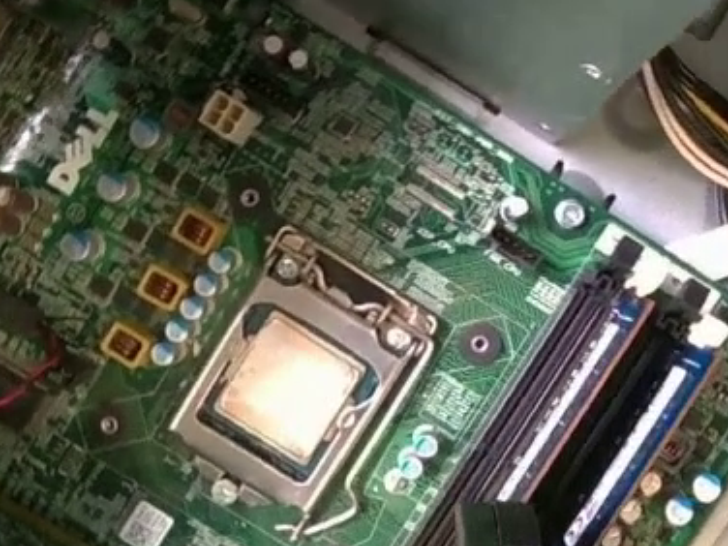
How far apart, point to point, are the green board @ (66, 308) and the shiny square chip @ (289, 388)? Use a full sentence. The straight-line distance between the green board @ (66, 308) and the shiny square chip @ (289, 388) is 6.7 cm.
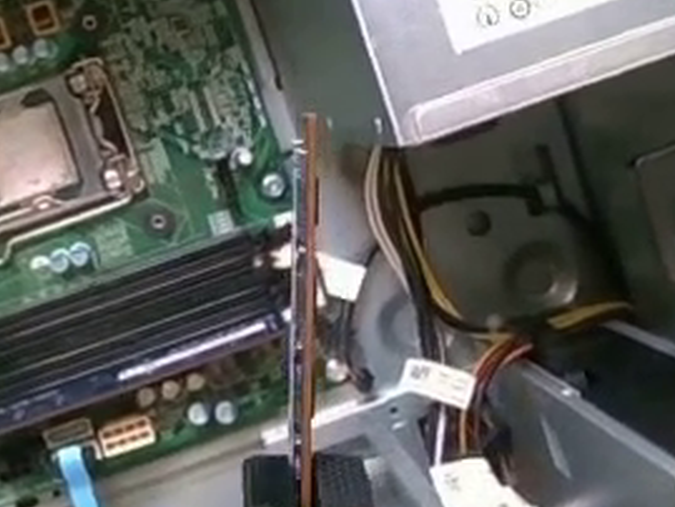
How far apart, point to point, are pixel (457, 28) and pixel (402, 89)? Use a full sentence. The straight-line distance between pixel (457, 28) and pixel (402, 89) is 1.8 cm.
